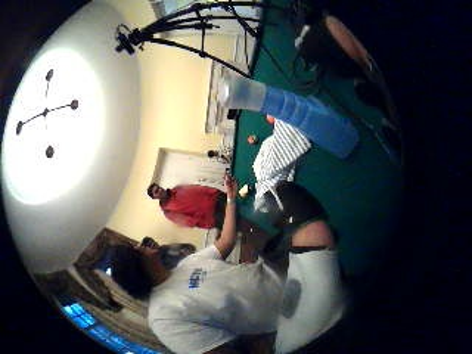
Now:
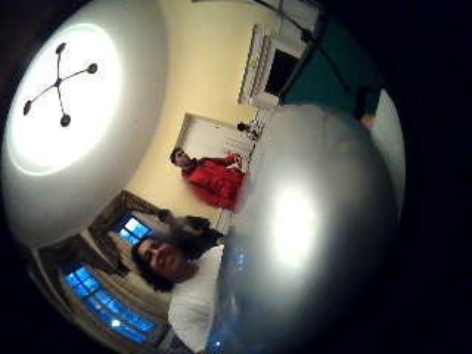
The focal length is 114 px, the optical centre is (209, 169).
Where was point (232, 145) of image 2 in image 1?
[205, 172]
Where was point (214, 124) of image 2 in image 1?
[186, 155]
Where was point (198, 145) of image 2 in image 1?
[173, 177]
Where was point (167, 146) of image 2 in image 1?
[143, 182]
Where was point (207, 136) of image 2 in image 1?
[181, 168]
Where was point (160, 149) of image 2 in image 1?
[137, 185]
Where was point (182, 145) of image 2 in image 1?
[158, 180]
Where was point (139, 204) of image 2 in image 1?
[121, 240]
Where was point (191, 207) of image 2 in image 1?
[174, 237]
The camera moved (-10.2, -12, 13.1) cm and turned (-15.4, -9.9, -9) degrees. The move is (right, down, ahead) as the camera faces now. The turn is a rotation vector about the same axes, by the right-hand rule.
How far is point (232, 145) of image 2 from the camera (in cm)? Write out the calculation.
Match in image 1: (205, 172)
Lens distortion: small
Corrected for the turn = (205, 172) rotated by (15.4, 9.9, 9) degrees = (227, 142)
Disparity in x = 227 - 232 = -5 px, too small to triangulate
Depth by eye ≈ 316.8 cm
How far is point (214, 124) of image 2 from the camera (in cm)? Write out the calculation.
Match in image 1: (186, 155)
Lens distortion: small
Corrected for the turn = (186, 155) rotated by (15.4, 9.9, 9) degrees = (210, 120)
Disparity in x = 210 - 214 = -4 px, too small to triangulate
Depth by eye ≈ 331.7 cm
